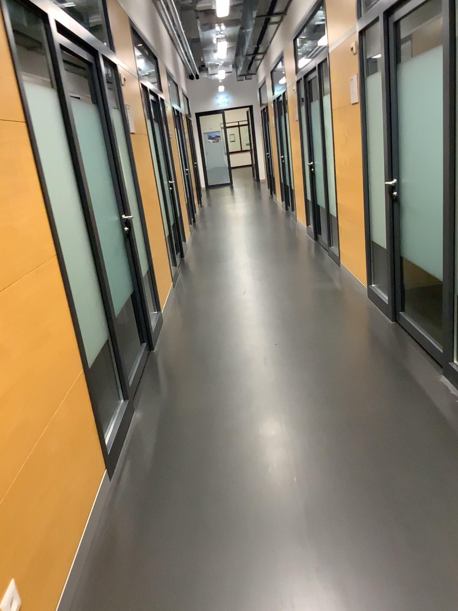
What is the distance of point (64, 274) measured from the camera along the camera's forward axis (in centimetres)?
211

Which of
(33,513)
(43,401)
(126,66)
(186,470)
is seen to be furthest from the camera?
(126,66)

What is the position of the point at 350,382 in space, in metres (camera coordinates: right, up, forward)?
(0.71, -0.48, 2.95)

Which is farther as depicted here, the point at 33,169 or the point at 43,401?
the point at 33,169

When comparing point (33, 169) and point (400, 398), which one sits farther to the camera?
point (400, 398)

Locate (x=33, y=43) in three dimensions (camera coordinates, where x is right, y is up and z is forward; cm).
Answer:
(-151, 199, 395)

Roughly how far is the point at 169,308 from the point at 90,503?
2.78m

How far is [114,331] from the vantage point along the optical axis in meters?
3.65

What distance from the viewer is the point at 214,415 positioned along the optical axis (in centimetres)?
278

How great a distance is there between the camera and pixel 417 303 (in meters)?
4.00

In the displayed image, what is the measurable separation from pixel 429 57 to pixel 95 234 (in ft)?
6.36

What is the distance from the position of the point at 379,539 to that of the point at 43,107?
213 cm

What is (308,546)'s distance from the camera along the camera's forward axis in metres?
1.82

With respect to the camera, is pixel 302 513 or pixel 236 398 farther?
pixel 236 398

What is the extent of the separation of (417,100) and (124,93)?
7.25ft

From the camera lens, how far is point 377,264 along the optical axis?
3.97m

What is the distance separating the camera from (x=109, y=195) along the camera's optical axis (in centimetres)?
336

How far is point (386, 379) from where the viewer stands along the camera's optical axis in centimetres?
292

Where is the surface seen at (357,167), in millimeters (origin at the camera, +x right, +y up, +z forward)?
(1079, 1094, 4219)

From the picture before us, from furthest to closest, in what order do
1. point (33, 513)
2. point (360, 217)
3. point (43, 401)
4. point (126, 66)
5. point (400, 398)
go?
point (360, 217), point (126, 66), point (400, 398), point (43, 401), point (33, 513)

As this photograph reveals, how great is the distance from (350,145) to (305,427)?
8.85 feet

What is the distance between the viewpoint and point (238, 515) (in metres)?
2.01

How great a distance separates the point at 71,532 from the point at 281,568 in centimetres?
75
